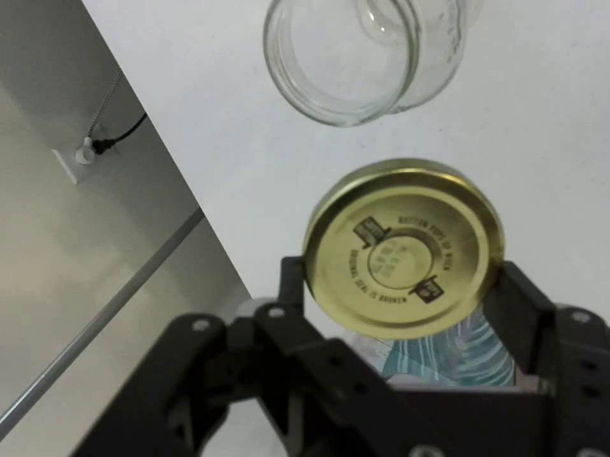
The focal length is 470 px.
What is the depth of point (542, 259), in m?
0.394
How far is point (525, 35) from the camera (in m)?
0.301
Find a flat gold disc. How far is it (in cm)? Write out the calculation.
Pixel: (401, 247)
Edges: (302, 249), (503, 249)
Span in pixels = 503 - 302 = 201 px
Physical span ~ 6.5 cm
Depth = focal length * physical span / span in pixels = 470 * 6.5 / 201 = 15.2 cm
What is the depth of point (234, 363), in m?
0.112
